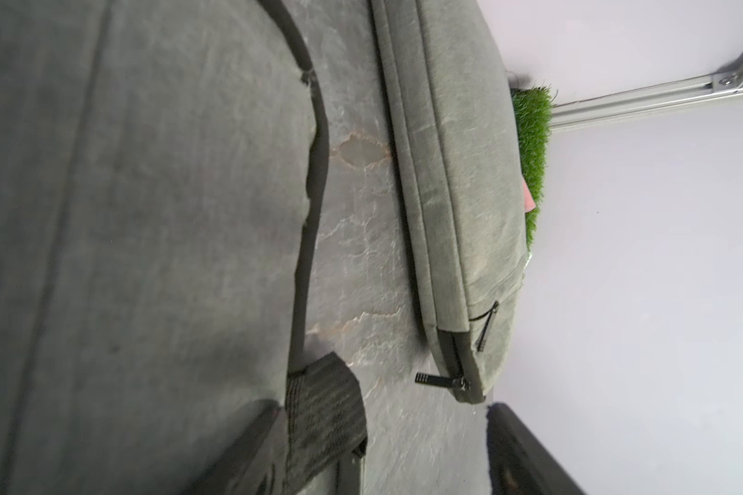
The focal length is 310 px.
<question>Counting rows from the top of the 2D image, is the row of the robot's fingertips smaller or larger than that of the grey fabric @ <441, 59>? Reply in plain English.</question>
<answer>The row number is larger for the robot's fingertips.</answer>
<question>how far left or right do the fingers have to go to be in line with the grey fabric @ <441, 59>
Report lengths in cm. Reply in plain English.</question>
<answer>With respect to the gripper tips, the lateral displacement of the grey fabric @ <441, 59> is 3.5 cm right.</answer>
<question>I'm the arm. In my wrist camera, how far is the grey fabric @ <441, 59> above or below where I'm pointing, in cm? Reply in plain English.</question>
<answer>The tool-frame vertical offset from the gripper line to the grey fabric @ <441, 59> comes out to 9.8 cm up.</answer>
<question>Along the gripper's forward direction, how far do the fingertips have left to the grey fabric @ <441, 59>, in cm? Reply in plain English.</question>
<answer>Projected onto the approach axis, the distance from the fingertips to the grey fabric @ <441, 59> comes to 14.0 cm.</answer>
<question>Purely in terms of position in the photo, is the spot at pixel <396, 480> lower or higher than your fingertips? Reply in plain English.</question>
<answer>The spot at pixel <396, 480> is lower in the photo.</answer>
